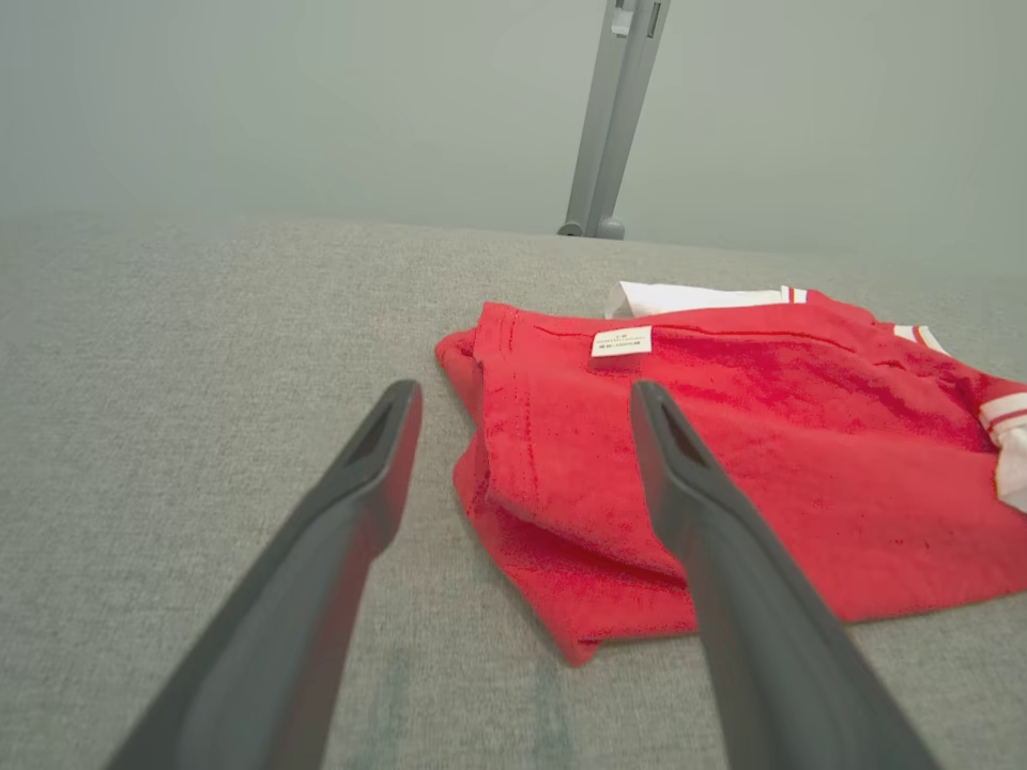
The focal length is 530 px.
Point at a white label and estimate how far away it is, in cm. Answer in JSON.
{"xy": [626, 340], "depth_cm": 25.1}
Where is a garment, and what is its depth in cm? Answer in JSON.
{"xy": [836, 413], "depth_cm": 24.3}
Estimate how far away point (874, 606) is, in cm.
19.0
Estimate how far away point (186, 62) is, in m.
0.514
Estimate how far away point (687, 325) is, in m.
0.253
